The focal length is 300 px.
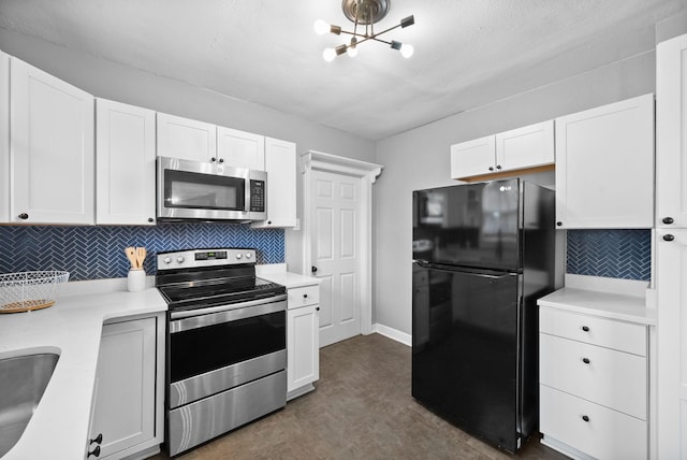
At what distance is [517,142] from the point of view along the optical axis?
233 centimetres

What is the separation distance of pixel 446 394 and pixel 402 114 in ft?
8.56

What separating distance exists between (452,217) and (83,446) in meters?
2.03

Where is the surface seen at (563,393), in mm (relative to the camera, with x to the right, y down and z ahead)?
(1356, 1011, 1854)

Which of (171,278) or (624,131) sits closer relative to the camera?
(624,131)

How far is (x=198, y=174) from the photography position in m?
2.16

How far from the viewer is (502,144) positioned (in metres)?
2.42

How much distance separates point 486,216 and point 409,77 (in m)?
1.29

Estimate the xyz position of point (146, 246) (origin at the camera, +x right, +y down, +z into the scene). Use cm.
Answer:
(-150, 13, 229)

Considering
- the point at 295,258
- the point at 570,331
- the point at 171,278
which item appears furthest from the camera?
the point at 295,258

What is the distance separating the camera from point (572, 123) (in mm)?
2041

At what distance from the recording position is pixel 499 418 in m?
1.89

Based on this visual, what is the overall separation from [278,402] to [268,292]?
84 cm

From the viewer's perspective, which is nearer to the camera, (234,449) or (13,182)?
(13,182)

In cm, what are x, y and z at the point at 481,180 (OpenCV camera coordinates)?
(131, -47, 284)

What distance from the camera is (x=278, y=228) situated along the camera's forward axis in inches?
120

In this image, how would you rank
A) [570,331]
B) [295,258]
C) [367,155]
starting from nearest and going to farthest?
1. [570,331]
2. [295,258]
3. [367,155]

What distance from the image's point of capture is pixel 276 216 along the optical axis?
2.69m

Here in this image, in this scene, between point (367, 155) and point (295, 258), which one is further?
point (367, 155)

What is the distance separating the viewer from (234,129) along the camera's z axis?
8.58 feet

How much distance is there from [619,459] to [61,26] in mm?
4098

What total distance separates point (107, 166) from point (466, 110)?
308 centimetres

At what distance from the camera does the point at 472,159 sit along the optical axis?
8.64 feet
